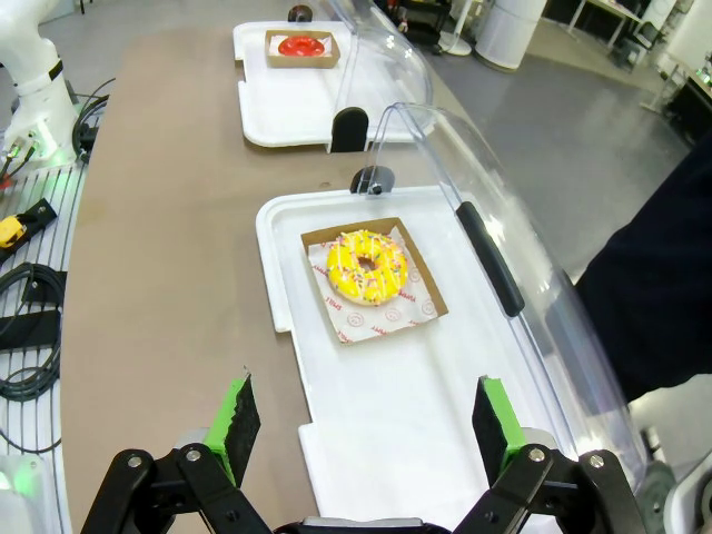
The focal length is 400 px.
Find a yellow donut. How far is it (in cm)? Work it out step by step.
Position in the image: (374, 286)
Edges: (327, 268), (406, 268)
Span in pixels = 406 - 327 = 79 px
Physical span ≈ 9.1 cm
Depth = focal length × physical span / span in pixels = 400 × 9.1 / 79 = 46.1 cm
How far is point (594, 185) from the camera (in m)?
2.25
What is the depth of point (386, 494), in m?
0.34
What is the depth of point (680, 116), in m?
3.50
